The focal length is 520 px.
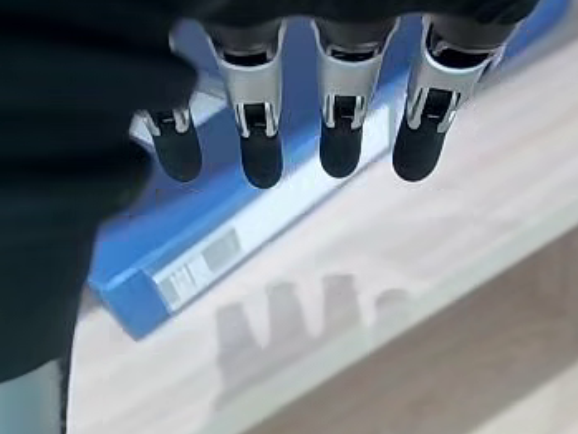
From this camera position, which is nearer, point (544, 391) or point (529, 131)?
point (529, 131)

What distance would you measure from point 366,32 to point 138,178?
0.084 metres

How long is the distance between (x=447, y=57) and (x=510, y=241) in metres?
0.127

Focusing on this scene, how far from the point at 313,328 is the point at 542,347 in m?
0.484

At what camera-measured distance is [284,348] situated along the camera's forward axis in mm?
217

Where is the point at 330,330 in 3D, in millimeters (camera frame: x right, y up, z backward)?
(18, -48, -220)

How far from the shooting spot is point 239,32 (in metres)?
0.127

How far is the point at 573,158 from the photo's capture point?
271mm

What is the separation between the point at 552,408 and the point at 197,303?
467 mm

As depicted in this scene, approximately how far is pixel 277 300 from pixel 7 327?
18.6 centimetres

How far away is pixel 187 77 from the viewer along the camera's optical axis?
0.068 meters

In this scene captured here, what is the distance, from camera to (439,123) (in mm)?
158

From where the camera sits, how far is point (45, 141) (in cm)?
5.1

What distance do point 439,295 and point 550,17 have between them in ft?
0.738

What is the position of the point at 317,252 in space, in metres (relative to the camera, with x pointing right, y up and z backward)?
(0.014, -0.018, -0.257)

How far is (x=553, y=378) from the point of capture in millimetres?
577

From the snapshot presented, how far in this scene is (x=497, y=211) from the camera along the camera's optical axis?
25.3 centimetres

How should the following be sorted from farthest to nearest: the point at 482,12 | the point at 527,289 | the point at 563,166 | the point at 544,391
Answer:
1. the point at 527,289
2. the point at 544,391
3. the point at 563,166
4. the point at 482,12

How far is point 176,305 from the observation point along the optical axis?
9.50 inches

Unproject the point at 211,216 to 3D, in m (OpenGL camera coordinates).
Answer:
(-0.036, 0.000, -0.245)

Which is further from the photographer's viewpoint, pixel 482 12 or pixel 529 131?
pixel 529 131

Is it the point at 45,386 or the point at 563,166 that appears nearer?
the point at 45,386

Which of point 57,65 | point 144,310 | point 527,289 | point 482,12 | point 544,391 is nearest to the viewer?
point 57,65
